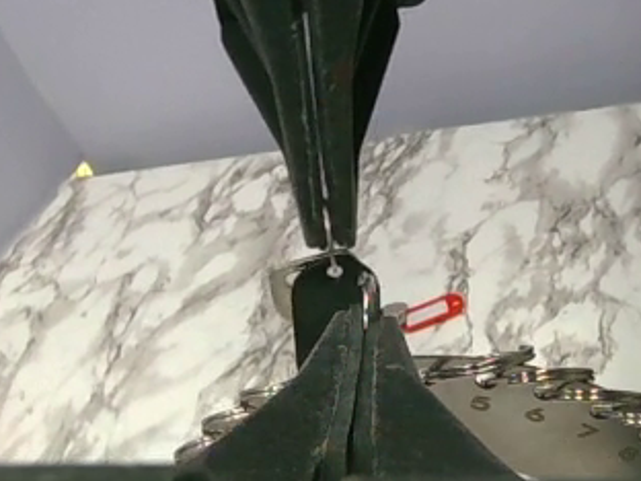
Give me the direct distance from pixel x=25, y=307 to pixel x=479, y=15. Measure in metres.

0.488 m

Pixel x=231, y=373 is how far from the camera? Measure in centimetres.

58.2 cm

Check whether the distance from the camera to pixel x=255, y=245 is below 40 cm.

no

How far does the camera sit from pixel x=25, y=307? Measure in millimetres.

759 mm

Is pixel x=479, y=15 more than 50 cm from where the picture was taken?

yes

